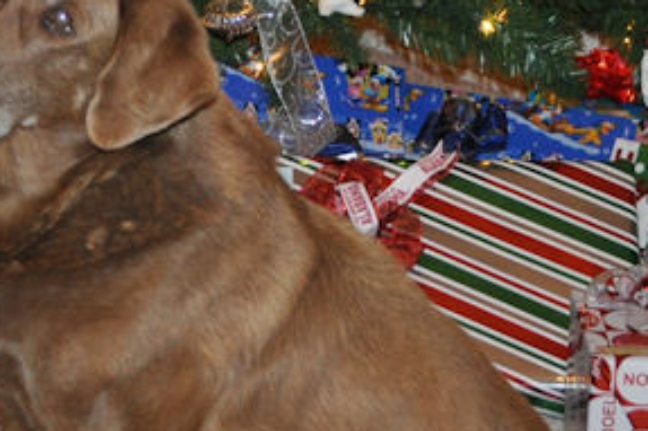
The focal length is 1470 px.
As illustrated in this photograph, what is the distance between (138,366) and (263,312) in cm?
16

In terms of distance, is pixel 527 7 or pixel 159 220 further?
pixel 527 7

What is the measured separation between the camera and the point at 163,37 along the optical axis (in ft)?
5.32

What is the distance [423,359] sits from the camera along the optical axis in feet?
5.71

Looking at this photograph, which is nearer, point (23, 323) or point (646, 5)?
point (23, 323)

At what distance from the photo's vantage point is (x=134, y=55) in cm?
161

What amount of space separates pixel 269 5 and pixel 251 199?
3.90 ft

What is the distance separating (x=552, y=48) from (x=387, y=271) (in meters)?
1.37

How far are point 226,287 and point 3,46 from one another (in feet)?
1.23

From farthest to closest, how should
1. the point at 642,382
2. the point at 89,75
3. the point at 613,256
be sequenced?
the point at 613,256 > the point at 642,382 > the point at 89,75

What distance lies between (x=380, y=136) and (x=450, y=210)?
47 centimetres

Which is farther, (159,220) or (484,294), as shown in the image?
(484,294)

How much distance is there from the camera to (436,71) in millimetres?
4289

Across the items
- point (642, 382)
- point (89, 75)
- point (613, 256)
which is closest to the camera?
point (89, 75)

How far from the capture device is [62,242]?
1701 mm

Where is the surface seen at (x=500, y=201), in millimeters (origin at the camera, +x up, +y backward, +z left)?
(25, -2822, -331)

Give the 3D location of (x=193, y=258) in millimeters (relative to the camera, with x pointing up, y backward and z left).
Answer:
(-49, -1687, 151)

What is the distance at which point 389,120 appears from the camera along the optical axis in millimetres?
3259

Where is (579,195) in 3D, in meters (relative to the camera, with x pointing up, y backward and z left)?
(0.04, -2.87, -0.49)

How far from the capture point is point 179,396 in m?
1.68

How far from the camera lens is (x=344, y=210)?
2.63 meters

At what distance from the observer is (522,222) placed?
2817mm

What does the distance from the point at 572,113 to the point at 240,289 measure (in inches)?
69.5
